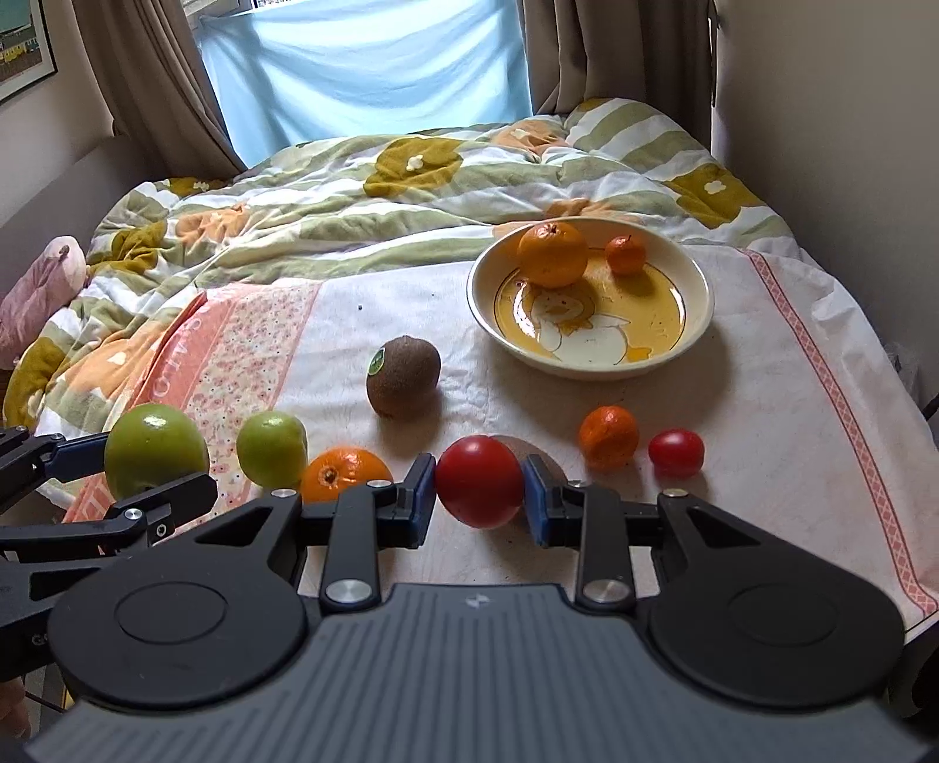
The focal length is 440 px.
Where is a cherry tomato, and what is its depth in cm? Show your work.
Location: (480, 486)
Edge pixels: (458, 439), (501, 525)
Apparent size = √((501 - 458)² + (525 - 439)²) = 96 px
True size ≈ 3.0 cm
Depth = focal length · true size / apparent size = 440 · 3.0 / 96 = 13.8 cm
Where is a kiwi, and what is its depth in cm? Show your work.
Location: (402, 377)
Edge pixels: (392, 417), (412, 337)
Apparent size = √((412 - 392)² + (417 - 337)²) = 82 px
True size ≈ 5.7 cm
Depth = focal length · true size / apparent size = 440 · 5.7 / 82 = 30.6 cm
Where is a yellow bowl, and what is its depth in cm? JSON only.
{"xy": [490, 271], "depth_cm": 37.2}
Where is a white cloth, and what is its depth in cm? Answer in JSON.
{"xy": [793, 446], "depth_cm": 24.0}
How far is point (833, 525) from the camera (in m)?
0.195
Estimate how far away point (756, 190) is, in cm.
99.7
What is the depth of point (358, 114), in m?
1.351
